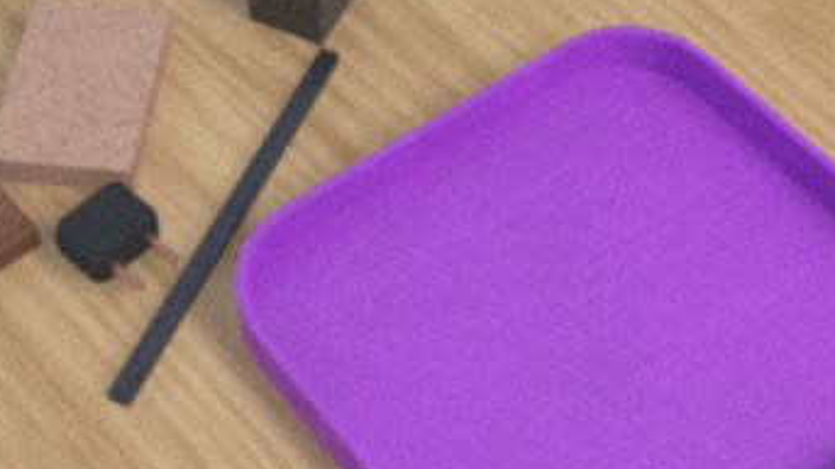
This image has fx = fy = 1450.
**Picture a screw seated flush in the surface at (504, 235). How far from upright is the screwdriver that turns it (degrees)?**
0

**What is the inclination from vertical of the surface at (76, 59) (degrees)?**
90

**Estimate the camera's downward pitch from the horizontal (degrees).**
54

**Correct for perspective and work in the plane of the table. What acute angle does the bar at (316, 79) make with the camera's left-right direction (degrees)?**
67

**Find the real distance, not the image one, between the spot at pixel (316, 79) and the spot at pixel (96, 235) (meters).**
0.135

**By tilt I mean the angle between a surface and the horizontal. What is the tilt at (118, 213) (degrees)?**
1

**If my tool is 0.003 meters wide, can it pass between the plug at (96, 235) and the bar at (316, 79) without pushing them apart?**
Yes.

